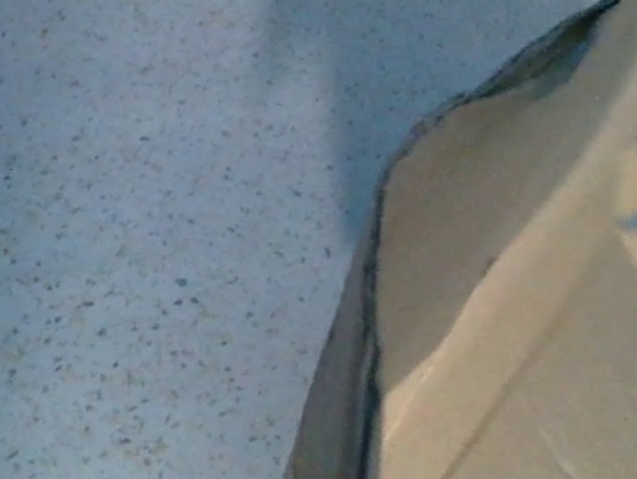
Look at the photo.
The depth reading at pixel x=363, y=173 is 35.1 cm.
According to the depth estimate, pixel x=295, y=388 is 26.6 cm from the camera.
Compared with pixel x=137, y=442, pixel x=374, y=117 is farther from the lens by 15.1 cm.
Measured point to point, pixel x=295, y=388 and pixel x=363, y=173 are 12.7 cm apart.
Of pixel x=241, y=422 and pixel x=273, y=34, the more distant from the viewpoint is pixel x=273, y=34.
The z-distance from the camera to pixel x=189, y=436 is 23.7 cm.
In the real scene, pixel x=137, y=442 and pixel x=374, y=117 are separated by 22.0 cm, point to point.
